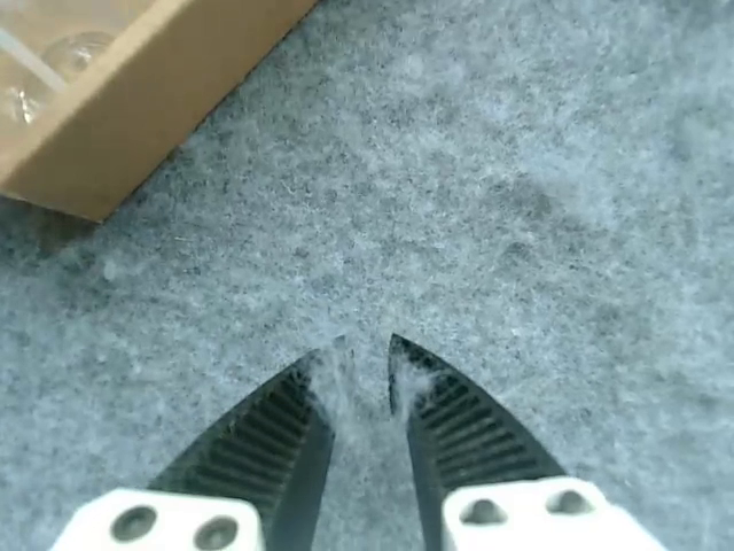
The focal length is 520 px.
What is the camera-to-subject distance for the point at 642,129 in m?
0.141

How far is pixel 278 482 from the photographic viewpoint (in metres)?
0.088

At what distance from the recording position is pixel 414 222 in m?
0.141

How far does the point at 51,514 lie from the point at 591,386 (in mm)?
147

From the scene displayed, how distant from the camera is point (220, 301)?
0.141 meters

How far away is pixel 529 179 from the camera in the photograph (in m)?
0.141

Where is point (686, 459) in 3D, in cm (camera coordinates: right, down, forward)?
(8.2, 4.8, 13.3)

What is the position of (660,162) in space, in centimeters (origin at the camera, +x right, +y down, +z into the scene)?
(7.9, -3.0, 14.0)

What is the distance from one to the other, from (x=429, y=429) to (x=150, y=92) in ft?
0.317

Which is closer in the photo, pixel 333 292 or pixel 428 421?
pixel 428 421

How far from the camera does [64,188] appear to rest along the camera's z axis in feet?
0.391

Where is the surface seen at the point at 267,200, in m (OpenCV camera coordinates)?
(-0.027, -0.020, 0.143)

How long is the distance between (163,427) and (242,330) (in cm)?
3.3

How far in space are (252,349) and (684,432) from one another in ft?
0.375

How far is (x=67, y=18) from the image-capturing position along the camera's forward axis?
149 millimetres

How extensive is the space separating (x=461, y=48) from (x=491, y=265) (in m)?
0.061

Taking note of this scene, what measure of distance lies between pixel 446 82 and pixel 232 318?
88mm

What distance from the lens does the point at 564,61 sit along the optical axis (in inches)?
5.63

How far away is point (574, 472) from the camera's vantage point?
134mm

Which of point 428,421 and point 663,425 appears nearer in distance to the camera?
point 428,421

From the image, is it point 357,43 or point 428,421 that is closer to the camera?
point 428,421
